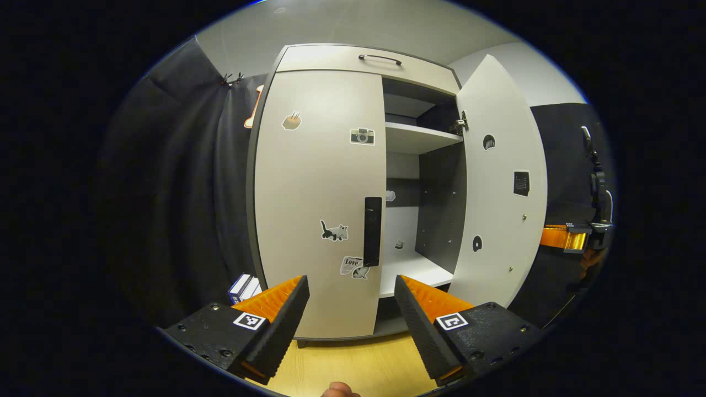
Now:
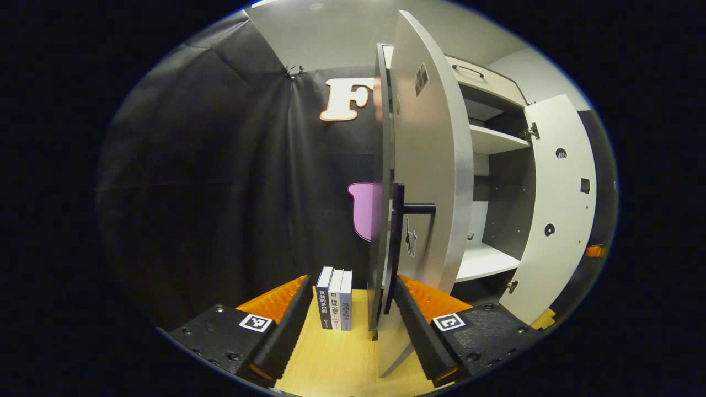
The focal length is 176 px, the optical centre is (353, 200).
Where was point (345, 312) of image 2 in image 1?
hidden
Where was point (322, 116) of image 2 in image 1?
[246, 123]
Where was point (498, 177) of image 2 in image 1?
[428, 179]
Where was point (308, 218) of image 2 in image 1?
[233, 226]
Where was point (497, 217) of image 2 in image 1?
[427, 224]
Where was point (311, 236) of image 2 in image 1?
[239, 244]
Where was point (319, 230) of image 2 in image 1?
[244, 238]
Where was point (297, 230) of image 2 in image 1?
[225, 238]
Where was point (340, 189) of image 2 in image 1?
hidden
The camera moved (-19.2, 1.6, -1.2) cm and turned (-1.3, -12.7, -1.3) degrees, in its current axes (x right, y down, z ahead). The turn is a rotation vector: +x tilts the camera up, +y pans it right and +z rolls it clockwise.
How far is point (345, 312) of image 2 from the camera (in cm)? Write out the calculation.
In image 1: hidden, so can't triangulate
Estimated depth: about 47.9 cm
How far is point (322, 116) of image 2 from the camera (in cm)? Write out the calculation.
In image 1: (246, 123)
Lens distortion: too large to triangulate
Estimated depth: about 75.9 cm
